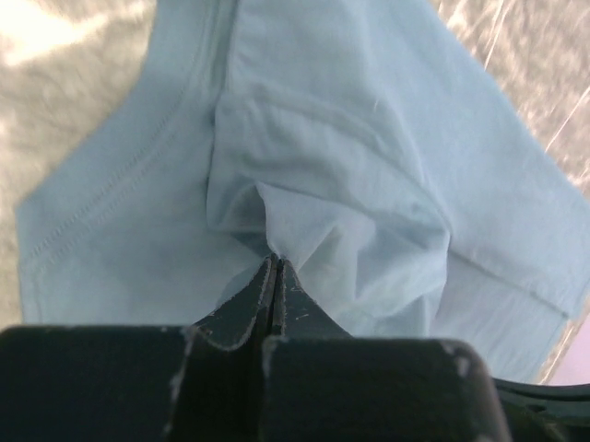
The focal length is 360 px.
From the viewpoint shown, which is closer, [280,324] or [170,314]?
[280,324]

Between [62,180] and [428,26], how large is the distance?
230mm

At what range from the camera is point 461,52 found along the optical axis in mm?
254

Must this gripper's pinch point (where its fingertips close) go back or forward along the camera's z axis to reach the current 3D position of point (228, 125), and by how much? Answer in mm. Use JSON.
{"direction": "forward", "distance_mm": 38}

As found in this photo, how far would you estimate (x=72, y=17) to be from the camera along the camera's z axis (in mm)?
144

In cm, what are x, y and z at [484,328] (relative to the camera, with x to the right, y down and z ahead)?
(22.4, 12.3, 41.9)

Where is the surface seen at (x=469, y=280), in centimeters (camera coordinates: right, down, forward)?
(17.9, 5.8, 36.5)

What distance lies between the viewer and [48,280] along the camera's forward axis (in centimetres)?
17.2

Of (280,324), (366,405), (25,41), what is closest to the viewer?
(366,405)

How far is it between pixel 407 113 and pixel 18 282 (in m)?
0.241

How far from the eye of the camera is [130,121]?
6.57 inches

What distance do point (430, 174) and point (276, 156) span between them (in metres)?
0.134

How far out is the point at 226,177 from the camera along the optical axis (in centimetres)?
19.7

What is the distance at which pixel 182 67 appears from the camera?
0.170 meters

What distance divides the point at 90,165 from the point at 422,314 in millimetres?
242

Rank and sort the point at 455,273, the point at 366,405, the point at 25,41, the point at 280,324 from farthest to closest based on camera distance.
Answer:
1. the point at 455,273
2. the point at 25,41
3. the point at 280,324
4. the point at 366,405

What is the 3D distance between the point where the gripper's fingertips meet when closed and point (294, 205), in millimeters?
72

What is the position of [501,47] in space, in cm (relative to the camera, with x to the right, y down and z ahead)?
(16.1, -13.6, 27.5)

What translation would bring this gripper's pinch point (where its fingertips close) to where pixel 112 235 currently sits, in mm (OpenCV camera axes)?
(-85, -12, 31)

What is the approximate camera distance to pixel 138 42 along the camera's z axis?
0.519ft

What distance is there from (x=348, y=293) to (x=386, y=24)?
0.550 ft

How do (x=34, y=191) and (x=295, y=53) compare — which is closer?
(x=34, y=191)

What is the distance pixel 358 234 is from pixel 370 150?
0.184 ft

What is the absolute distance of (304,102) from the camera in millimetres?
203

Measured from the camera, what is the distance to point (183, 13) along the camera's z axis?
16.3cm

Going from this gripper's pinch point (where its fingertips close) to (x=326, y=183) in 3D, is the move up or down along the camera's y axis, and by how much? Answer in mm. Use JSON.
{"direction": "up", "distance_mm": 43}

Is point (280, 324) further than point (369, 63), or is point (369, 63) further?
point (369, 63)
